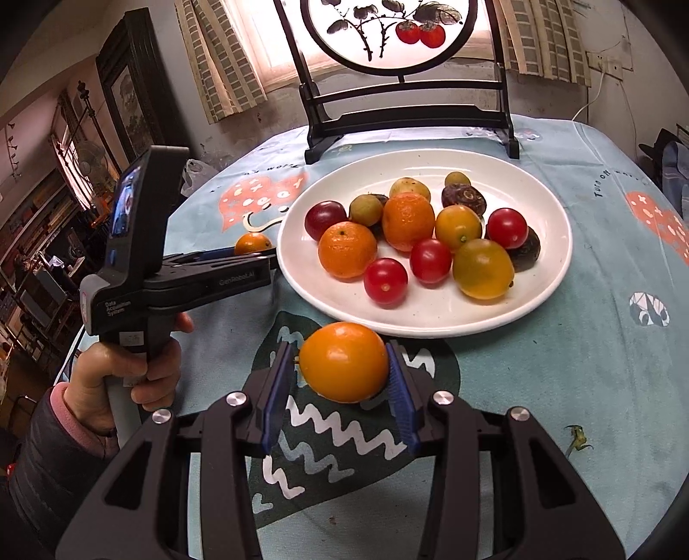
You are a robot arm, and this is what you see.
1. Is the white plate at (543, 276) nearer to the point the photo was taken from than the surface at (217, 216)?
Yep
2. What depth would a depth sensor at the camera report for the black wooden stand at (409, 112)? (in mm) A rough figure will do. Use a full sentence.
From where the picture was taken, the black wooden stand at (409, 112) is about 378 millimeters away.
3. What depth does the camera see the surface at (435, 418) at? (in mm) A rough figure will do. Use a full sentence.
In this image, the depth of the surface at (435, 418) is roughly 71 millimeters.
